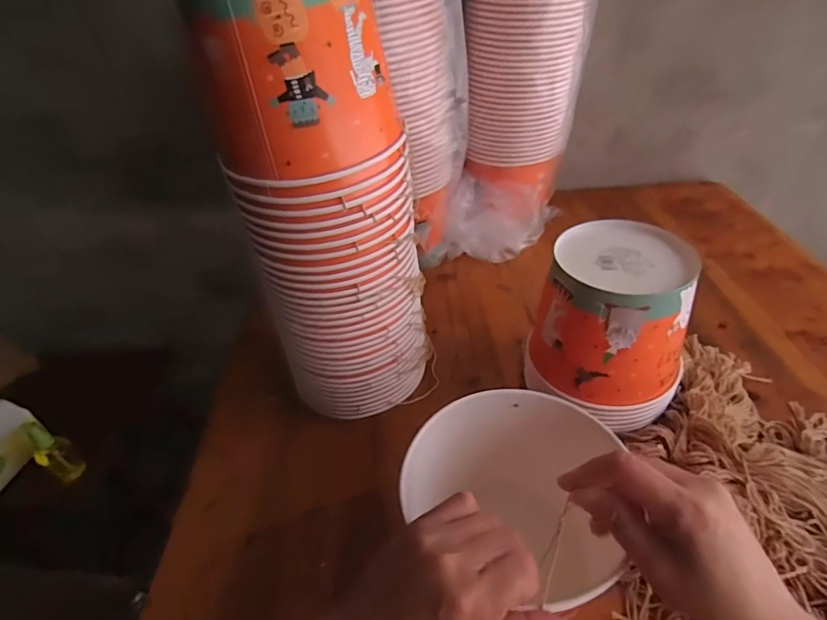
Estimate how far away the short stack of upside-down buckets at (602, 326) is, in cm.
50.0
